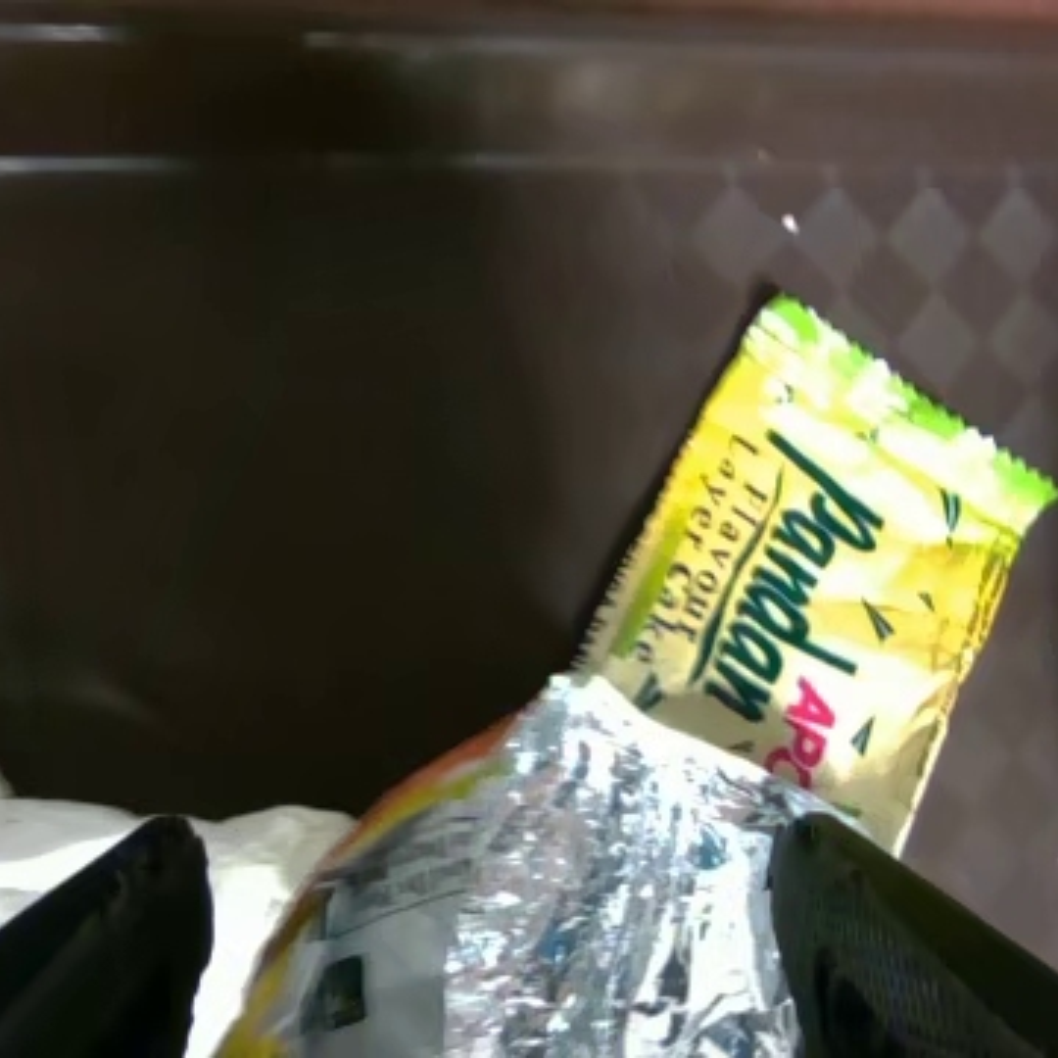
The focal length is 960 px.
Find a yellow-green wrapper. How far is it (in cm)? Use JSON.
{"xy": [792, 621], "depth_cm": 14.8}
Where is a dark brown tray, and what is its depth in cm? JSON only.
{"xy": [154, 342], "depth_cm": 13.2}
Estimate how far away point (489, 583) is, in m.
0.142
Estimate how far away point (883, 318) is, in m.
0.158
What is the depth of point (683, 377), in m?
0.150
